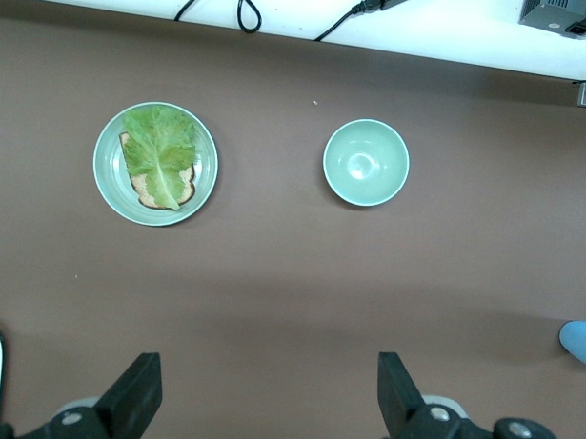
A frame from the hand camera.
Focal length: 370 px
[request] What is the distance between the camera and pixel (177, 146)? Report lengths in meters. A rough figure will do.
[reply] 0.59 meters
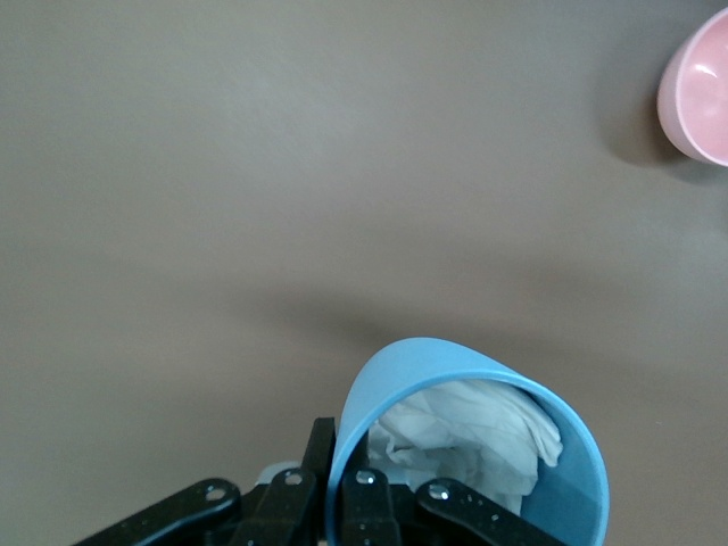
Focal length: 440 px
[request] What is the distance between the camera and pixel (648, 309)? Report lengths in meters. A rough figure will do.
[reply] 0.46 meters
